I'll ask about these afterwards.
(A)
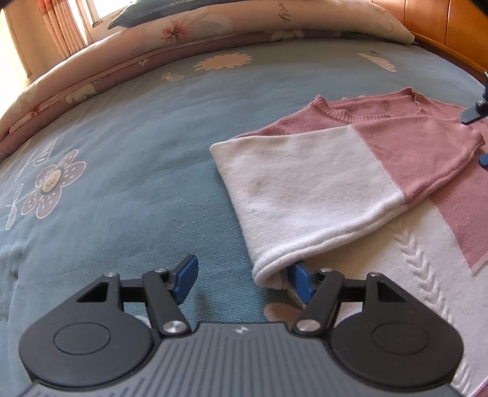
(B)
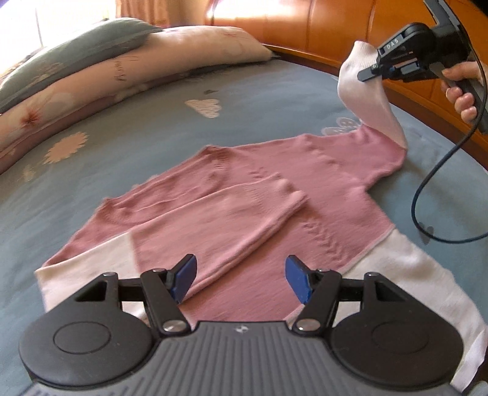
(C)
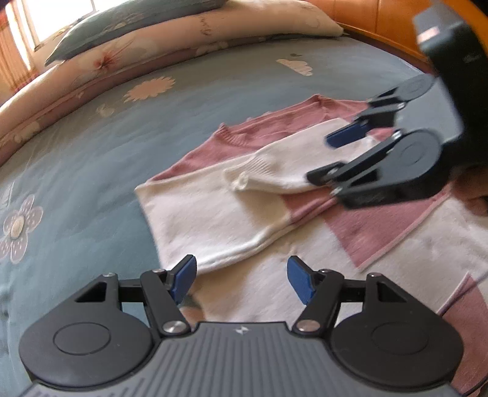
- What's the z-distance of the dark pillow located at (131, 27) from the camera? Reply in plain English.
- Around 19.7 inches.
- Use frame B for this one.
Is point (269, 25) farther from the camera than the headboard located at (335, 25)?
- yes
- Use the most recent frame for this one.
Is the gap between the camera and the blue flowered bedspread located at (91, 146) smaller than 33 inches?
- yes
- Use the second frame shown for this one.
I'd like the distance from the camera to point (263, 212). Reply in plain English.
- 10.9 inches.
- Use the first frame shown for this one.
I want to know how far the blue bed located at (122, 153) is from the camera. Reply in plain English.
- 11.5 inches or so.
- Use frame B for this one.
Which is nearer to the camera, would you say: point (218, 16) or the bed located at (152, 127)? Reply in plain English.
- The bed located at (152, 127), it seems.
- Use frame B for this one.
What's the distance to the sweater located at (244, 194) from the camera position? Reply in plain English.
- Approximately 11.7 inches.
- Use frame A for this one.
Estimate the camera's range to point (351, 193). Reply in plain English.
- Depth: 7.0 inches.
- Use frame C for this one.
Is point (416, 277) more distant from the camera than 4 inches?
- yes
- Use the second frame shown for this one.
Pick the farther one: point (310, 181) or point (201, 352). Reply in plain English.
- Point (310, 181) is deeper.
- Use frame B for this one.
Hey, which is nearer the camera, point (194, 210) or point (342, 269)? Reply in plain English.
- Closer: point (342, 269)
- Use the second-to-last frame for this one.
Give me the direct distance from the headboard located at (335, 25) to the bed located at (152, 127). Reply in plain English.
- About 28.4 inches, straight-line.
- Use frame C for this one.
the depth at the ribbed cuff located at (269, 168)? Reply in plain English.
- Roughly 11.0 inches from the viewpoint.
